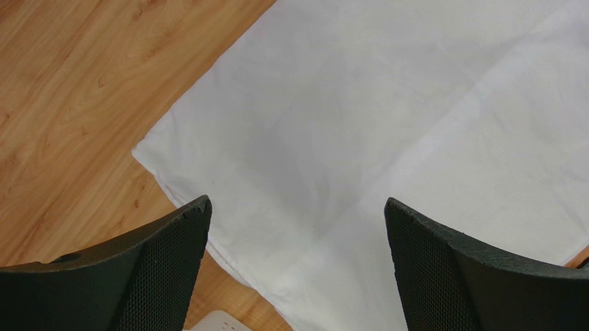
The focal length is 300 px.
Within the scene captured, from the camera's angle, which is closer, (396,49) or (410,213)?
(410,213)

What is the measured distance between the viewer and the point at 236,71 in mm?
330

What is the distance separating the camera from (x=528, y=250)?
1.166ft

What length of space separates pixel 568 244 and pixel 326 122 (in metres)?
0.326

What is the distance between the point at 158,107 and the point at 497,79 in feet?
1.256

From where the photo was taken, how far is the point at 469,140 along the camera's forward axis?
339 mm

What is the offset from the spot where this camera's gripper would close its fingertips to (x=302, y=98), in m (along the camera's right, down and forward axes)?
(0.005, -0.097, 0.184)

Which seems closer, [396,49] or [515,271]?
[515,271]

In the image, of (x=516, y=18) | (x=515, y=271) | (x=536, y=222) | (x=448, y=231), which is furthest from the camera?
(x=536, y=222)

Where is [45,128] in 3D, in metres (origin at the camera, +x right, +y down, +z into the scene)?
(-0.291, -0.046, 0.339)

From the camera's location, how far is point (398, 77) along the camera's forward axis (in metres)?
0.329

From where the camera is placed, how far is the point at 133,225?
0.353 meters

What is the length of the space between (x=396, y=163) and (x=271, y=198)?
0.490 ft

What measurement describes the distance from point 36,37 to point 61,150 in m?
0.125

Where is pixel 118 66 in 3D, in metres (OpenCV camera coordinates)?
(-0.202, -0.114, 0.331)

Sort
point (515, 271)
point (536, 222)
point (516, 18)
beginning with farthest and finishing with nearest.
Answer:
point (536, 222)
point (516, 18)
point (515, 271)

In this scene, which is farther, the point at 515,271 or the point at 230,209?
the point at 230,209

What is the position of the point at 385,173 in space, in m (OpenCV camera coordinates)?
(0.100, 0.005, 0.344)

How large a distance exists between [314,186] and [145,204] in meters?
0.200

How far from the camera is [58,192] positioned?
1.141 feet

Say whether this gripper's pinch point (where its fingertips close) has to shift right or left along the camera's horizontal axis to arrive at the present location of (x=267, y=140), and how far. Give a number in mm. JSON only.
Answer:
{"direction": "left", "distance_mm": 35}

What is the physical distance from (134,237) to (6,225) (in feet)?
1.296

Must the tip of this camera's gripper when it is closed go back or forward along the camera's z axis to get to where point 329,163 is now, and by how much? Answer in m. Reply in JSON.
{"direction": "forward", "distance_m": 0.193}

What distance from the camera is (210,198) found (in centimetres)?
34.6

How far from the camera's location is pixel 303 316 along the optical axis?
1.197 ft

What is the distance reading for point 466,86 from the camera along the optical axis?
13.02 inches

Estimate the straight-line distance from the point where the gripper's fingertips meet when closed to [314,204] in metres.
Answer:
0.202
